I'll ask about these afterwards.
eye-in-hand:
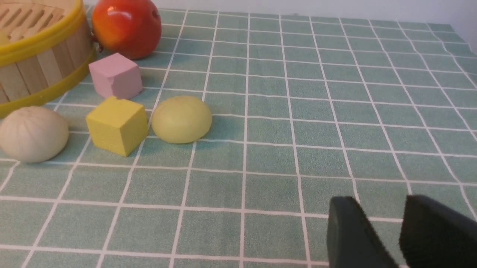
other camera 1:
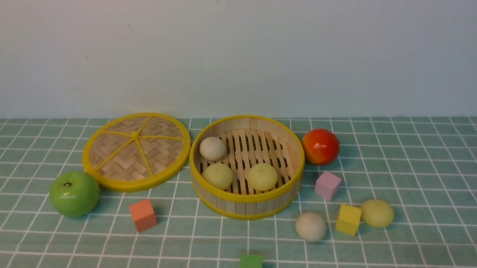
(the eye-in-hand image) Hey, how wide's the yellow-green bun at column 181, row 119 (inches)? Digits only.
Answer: 2.2
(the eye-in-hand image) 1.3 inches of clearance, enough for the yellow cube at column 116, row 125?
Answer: No.
